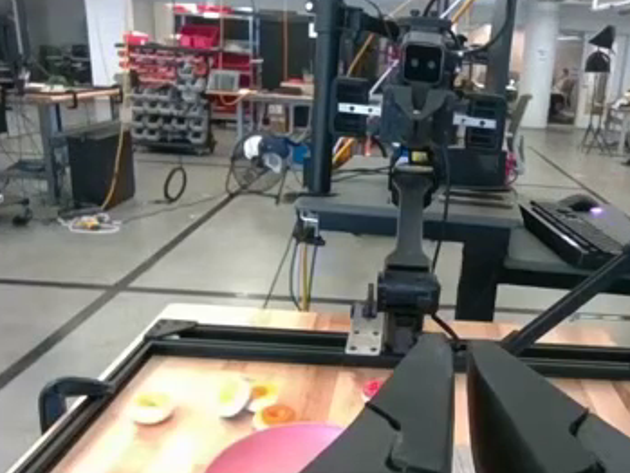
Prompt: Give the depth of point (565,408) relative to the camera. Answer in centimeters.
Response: 7.1

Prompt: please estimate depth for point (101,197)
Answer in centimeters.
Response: 396.3

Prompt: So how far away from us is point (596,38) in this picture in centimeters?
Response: 389.9

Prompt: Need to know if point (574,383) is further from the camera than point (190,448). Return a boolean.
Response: true

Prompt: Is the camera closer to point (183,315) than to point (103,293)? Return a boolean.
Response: true

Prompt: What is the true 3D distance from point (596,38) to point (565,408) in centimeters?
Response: 452.6

